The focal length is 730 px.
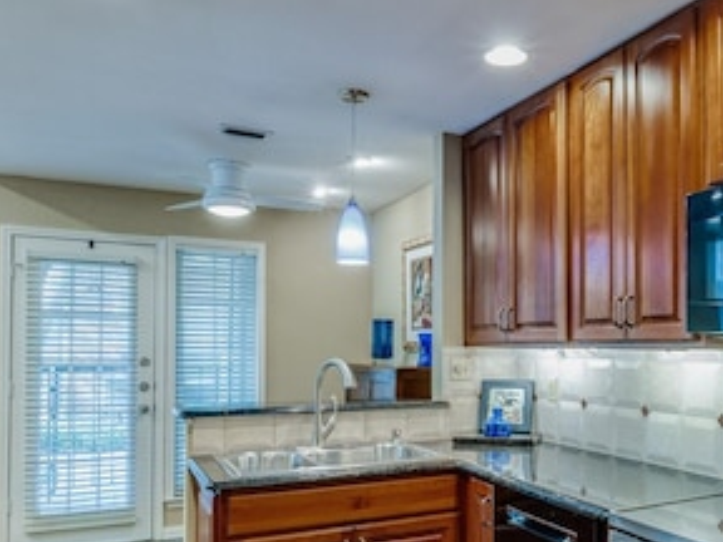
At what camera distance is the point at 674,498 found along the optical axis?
1.95 metres

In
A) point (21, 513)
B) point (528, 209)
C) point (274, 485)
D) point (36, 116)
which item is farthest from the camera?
point (21, 513)

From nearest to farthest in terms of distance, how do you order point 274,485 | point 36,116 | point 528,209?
point 274,485 → point 528,209 → point 36,116

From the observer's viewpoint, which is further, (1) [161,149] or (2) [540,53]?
(1) [161,149]

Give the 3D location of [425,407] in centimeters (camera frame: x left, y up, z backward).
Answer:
(-32, -66, -344)

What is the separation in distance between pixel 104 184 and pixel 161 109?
1948mm

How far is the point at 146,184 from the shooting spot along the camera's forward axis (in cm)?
540

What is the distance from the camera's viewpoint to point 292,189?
5331 millimetres

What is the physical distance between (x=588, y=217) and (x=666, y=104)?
1.73ft

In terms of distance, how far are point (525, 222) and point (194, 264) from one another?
315 centimetres

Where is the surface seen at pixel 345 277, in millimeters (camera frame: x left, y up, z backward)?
(83, -67, -5940)

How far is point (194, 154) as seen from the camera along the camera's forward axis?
4502 mm

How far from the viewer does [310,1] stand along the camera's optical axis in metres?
2.45

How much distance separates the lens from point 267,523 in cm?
254

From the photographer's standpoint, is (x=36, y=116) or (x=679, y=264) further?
(x=36, y=116)

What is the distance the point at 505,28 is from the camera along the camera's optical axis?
2521 mm

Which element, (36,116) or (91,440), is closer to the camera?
(36,116)

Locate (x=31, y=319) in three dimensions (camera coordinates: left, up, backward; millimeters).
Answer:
(2059, -354, -5269)

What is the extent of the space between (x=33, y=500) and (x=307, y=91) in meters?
3.49

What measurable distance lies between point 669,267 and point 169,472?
4.14 meters

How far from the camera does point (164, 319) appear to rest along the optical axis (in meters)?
5.50

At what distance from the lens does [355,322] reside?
5.94 meters

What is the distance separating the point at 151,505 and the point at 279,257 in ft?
6.54
